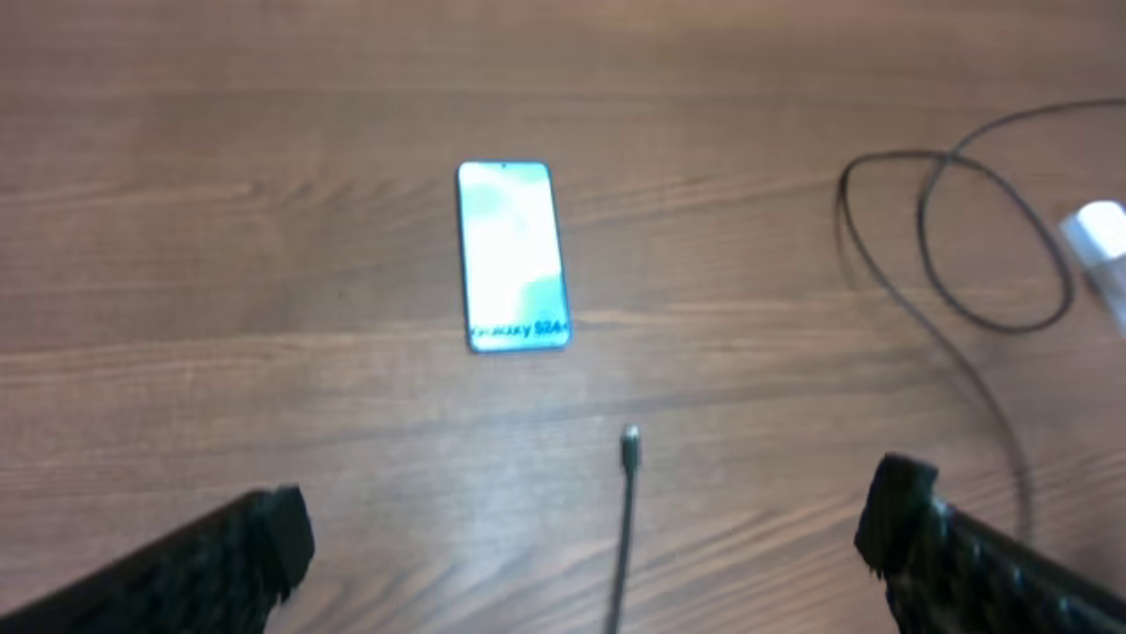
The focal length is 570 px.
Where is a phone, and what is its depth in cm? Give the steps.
Position in the image: (518, 310)
Opposite edges: (464, 258), (560, 252)
Apparent size = √((560 − 464)² + (258 − 252)²) = 96 px
Real size ≈ 7.4 cm
Distance = focal length × real size ÷ apparent size = 570 × 7.4 ÷ 96 = 43.9 cm
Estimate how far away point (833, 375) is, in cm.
46.6
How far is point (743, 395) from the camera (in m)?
0.442
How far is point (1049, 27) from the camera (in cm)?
70.9
